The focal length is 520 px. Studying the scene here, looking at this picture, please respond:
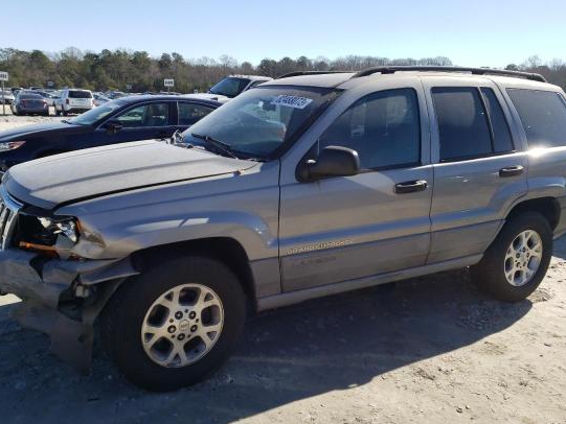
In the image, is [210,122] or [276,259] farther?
[210,122]

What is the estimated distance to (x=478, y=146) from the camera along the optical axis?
13.9 ft

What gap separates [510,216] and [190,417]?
318 cm

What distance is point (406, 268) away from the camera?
402cm

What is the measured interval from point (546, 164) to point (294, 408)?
3122mm

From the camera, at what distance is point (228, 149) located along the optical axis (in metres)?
3.70

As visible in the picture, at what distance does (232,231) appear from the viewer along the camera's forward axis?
312 cm

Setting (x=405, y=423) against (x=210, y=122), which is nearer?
(x=405, y=423)

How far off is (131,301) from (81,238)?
1.46ft

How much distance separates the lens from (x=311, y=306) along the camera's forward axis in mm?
4497

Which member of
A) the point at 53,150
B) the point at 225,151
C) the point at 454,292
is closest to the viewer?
the point at 225,151

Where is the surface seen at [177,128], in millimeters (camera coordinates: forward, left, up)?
(8344, 1704, 1340)

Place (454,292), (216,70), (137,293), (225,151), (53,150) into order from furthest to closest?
1. (216,70)
2. (53,150)
3. (454,292)
4. (225,151)
5. (137,293)

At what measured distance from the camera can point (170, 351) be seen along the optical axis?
3.15m

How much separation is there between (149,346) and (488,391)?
2186 millimetres

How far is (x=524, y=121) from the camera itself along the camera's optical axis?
4.56m

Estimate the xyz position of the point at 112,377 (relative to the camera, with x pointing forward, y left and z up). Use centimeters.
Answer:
(331, 109, -106)

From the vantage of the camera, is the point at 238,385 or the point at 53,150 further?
the point at 53,150

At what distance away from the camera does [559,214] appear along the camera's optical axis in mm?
4834

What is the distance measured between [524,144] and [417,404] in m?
2.52

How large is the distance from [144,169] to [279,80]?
1715 mm

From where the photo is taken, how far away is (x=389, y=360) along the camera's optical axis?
3.70 meters

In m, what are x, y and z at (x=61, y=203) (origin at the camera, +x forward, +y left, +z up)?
(2.89, 1.24, 0.05)
